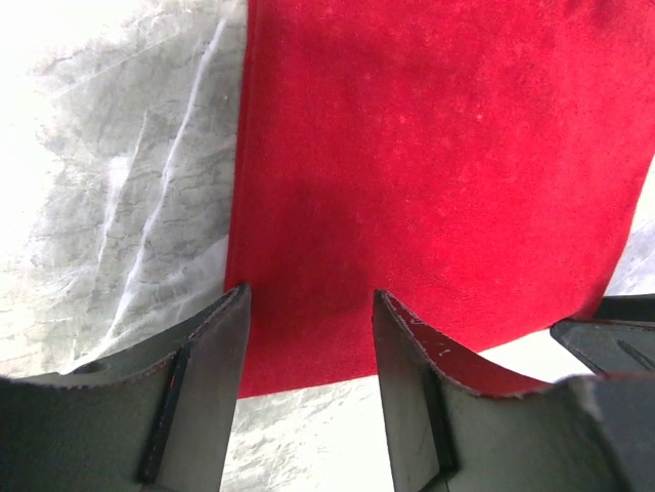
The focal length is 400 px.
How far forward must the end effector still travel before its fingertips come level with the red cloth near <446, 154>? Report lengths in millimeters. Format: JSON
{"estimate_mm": 56}
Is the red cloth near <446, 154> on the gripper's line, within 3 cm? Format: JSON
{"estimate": false}
